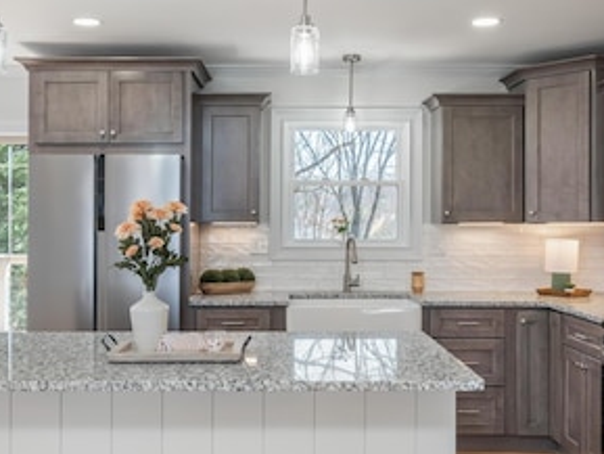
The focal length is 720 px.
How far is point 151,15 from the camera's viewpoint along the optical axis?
379 centimetres

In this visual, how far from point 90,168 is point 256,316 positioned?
1.33 metres

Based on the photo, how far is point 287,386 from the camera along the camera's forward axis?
203 centimetres

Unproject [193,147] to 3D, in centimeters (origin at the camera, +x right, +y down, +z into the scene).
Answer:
(-70, -51, 462)

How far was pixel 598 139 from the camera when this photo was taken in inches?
169

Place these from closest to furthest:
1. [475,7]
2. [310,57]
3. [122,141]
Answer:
[310,57] → [475,7] → [122,141]

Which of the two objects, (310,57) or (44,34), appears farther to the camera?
(44,34)

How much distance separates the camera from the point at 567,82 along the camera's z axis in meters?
4.45

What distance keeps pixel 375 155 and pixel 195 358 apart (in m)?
3.03

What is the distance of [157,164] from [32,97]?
2.87 feet

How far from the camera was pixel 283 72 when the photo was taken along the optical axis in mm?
5005

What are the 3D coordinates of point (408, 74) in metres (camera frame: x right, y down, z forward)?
(0.74, -1.06, 5.01)

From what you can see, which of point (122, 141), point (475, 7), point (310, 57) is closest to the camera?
point (310, 57)

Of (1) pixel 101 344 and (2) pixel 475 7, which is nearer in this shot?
(1) pixel 101 344

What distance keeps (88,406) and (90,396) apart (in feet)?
0.12

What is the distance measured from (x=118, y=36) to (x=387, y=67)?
184cm

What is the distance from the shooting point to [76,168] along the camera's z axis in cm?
427

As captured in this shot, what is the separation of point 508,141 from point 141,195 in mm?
2396

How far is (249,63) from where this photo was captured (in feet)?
16.1

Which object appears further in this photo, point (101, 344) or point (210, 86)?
point (210, 86)

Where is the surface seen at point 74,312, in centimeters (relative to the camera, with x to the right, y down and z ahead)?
(-134, 50, 422)

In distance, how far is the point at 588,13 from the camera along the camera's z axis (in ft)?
12.3

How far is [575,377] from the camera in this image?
12.9 feet
